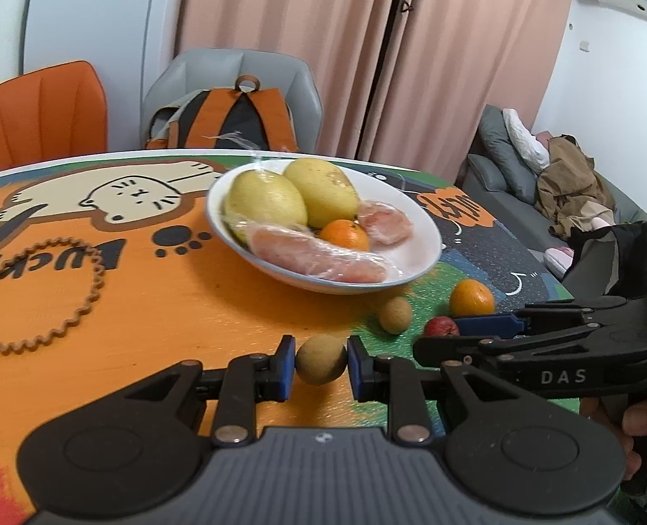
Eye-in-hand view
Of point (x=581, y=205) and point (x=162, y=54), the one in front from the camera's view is point (x=162, y=54).
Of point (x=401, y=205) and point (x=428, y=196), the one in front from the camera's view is point (x=401, y=205).
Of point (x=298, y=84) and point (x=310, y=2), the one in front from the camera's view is point (x=298, y=84).
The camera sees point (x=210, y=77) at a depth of 67.7cm.
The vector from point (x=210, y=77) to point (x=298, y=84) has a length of 23.6cm.
